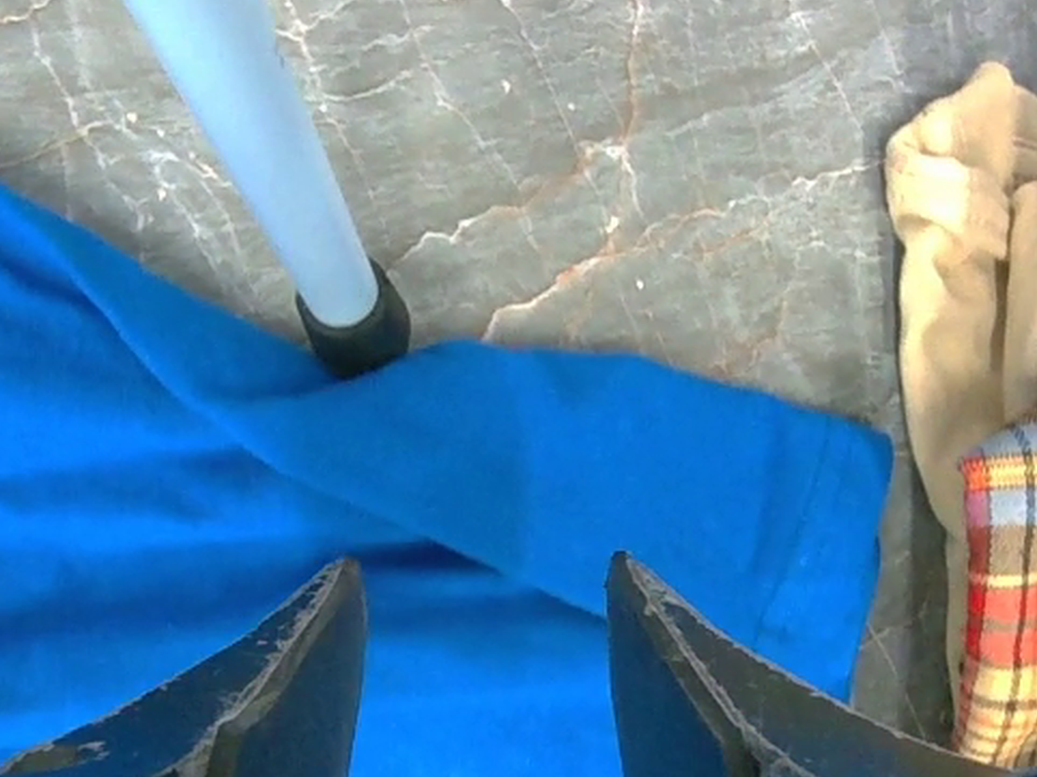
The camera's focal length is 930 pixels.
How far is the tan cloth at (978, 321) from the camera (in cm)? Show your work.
Real size ≈ 12.1 cm
Endpoints: (948, 583), (1008, 70)
Size in pixels = sqrt((1008 - 948)^2 + (583 - 70)^2) = 516 px
Depth = focal length * real size / size in pixels = 930 * 12.1 / 516 = 21.8 cm
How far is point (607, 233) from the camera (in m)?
0.207
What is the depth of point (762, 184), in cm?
21.6
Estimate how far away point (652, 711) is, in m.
0.104
